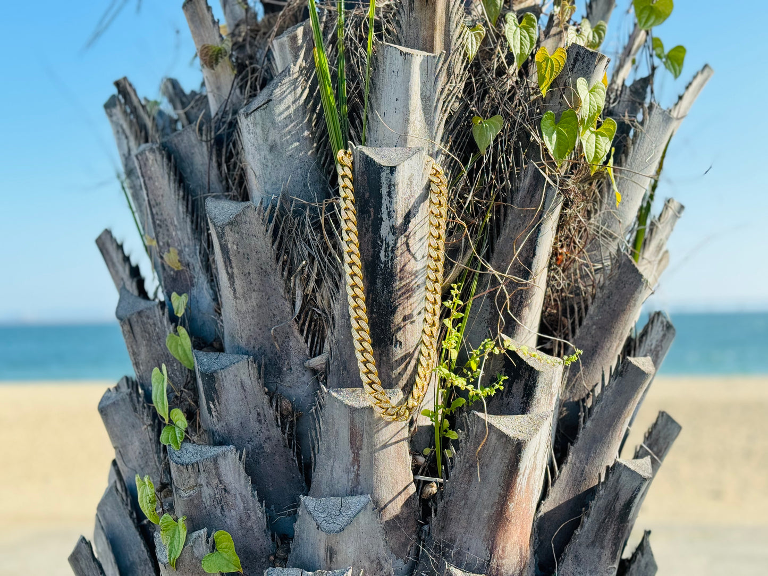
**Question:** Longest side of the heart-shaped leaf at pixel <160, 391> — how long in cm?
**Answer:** 5.5

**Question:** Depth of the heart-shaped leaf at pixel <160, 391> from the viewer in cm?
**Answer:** 68.0

